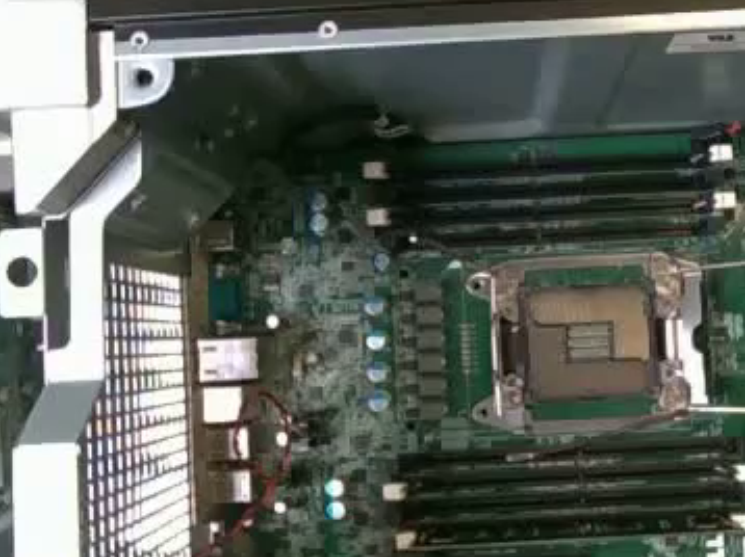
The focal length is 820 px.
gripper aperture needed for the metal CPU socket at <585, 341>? Approx. 56 mm
